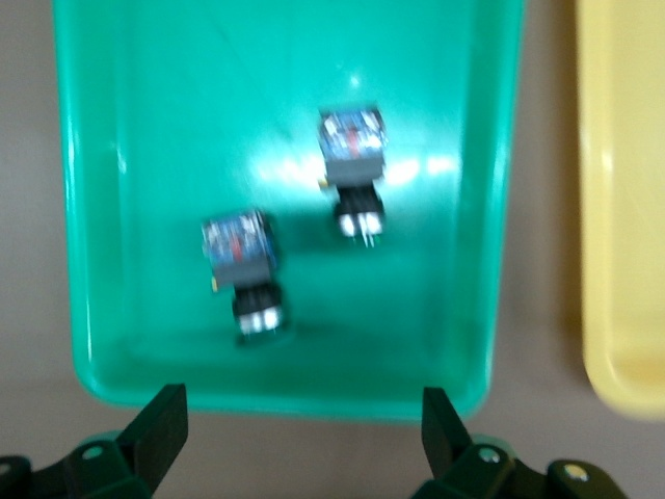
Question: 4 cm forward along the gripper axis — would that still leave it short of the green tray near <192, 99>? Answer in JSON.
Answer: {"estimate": true}

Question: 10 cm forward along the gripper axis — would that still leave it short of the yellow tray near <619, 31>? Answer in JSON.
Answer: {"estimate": false}

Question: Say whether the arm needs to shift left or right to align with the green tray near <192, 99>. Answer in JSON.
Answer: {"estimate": "left"}

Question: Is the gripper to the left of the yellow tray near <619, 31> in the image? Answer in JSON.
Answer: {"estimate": true}

